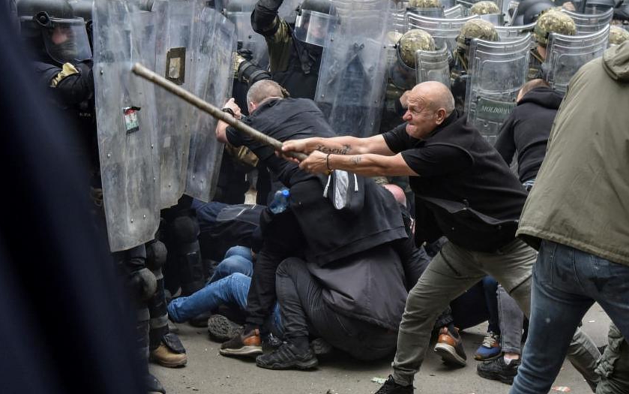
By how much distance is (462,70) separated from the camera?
6.82 meters

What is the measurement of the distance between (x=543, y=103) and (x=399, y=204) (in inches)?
39.5

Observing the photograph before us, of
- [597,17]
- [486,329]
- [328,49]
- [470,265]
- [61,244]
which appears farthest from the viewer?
[597,17]

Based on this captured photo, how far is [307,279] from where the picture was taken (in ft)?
16.4

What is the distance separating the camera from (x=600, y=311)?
609cm

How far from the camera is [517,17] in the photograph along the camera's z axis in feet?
33.5

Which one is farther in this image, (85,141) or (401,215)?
(401,215)

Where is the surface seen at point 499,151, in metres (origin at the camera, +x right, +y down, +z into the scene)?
(1.01, -0.24, 5.16)

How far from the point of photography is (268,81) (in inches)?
216

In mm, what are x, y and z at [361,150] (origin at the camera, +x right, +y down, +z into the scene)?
(212, -209, 4260)

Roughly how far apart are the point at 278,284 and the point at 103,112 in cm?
148

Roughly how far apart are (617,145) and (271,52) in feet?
14.5

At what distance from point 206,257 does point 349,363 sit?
4.79 feet

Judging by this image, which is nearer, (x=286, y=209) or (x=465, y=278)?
(x=465, y=278)

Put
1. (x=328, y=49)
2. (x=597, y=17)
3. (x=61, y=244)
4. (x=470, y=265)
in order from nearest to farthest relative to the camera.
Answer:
1. (x=61, y=244)
2. (x=470, y=265)
3. (x=328, y=49)
4. (x=597, y=17)

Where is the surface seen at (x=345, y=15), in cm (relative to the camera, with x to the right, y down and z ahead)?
(22, -131, 686)

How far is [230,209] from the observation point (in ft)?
19.7

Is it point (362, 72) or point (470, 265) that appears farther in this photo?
point (362, 72)

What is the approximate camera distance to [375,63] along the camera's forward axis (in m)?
6.85

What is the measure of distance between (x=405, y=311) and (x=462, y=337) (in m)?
1.46

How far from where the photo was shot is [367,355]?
193 inches

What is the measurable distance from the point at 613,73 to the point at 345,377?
253 centimetres

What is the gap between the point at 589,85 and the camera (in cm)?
290
